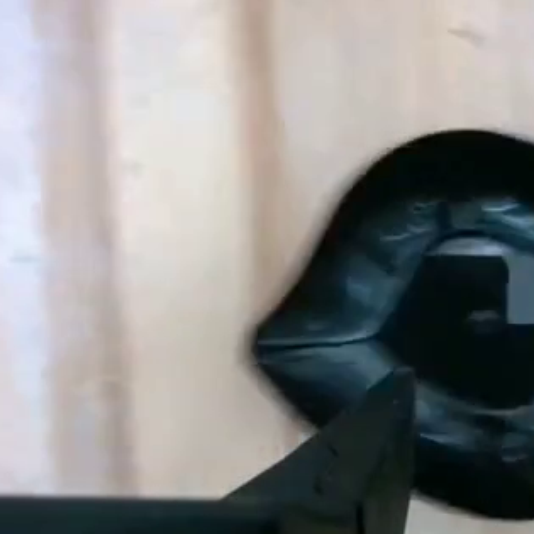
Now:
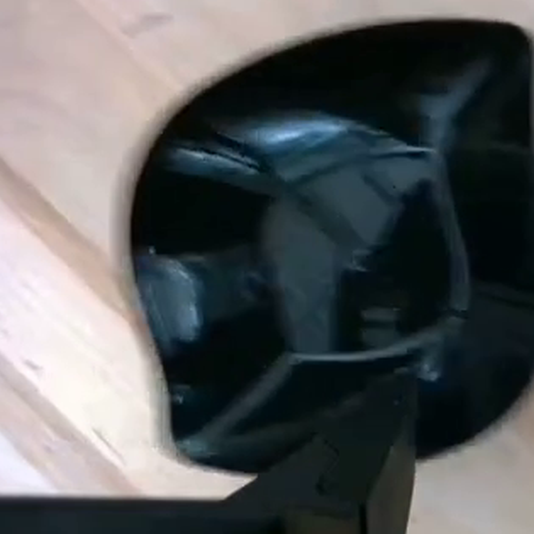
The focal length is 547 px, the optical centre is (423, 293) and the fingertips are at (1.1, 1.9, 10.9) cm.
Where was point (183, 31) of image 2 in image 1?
[487, 62]
